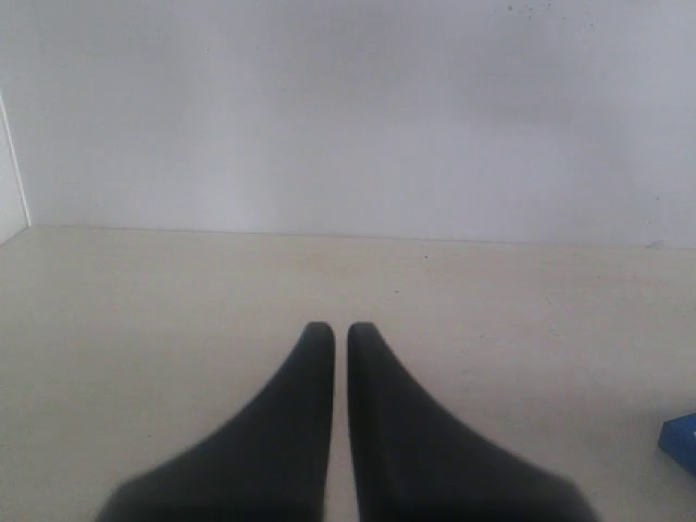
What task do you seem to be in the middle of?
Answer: No clear task is under way yet, as my gripper is empty over a mostly bare surface.
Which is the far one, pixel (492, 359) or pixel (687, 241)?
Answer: Pixel (687, 241)
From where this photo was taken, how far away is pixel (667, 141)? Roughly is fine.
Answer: 606 mm
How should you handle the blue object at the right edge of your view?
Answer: I should first move my camera to the right to see all of it, then line up my fingers and grip it gently.
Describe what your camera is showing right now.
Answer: Two dark gripper fingers point out over a pale, mostly empty surface with a plain whitish wall behind it, and part of a blue object shows at the right edge.
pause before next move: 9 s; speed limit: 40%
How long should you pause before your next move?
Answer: I should pause for 9 seconds.
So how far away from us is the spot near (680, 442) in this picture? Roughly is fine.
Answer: 356 mm
